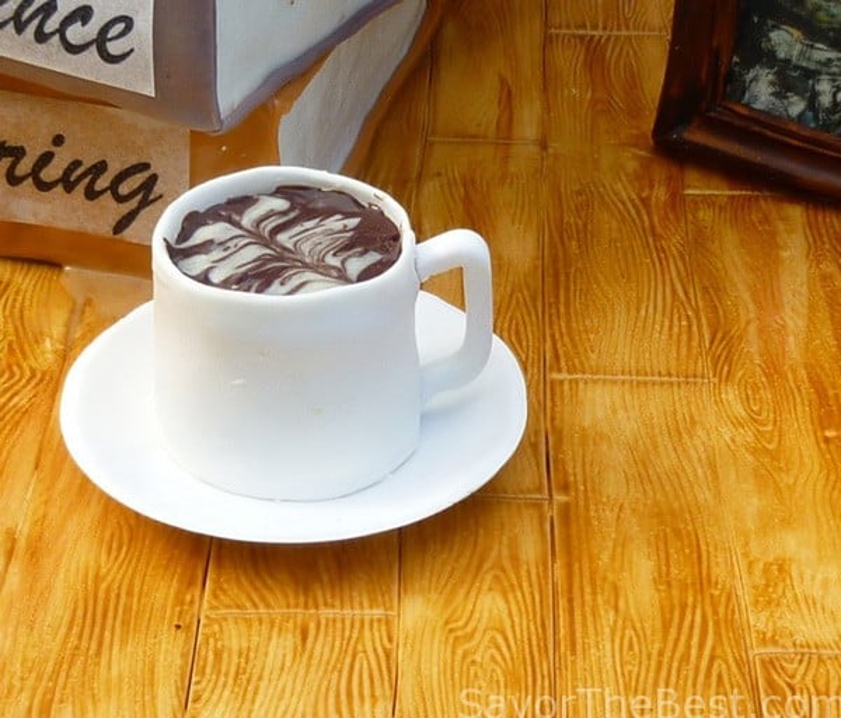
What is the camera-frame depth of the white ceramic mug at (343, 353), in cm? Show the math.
Opposite edges: (155, 334), (493, 334)
Physical size parallel to the image plane ≈ 8.0 cm
Size in pixels = 493 − 155 = 338 px
Focal length ≈ 2510 px
Distance = focal length × physical size / size in pixels = 2510 × 8.0 / 338 = 59.4 cm
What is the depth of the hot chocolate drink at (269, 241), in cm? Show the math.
Opposite edges: (173, 263), (393, 220)
Physical size parallel to the image plane ≈ 5.4 cm
Size in pixels = √((393 − 173)² + (263 − 220)²) = 224 px
Distance = focal length × physical size / size in pixels = 2510 × 5.4 / 224 = 60.5 cm
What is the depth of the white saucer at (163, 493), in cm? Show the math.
Opposite edges: (59, 429), (526, 412)
Physical size parallel to the image plane ≈ 11.4 cm
Size in pixels = √((526 − 59)² + (429 − 412)²) = 467 px
Distance = focal length × physical size / size in pixels = 2510 × 11.4 / 467 = 61.3 cm
